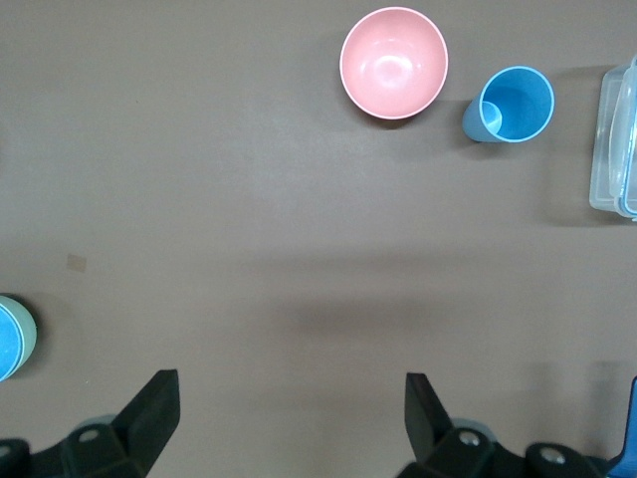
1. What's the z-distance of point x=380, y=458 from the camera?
roughly 60.6 centimetres
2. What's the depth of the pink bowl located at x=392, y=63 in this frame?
roughly 51.9 centimetres
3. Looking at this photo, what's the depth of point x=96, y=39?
roughly 54.4 centimetres
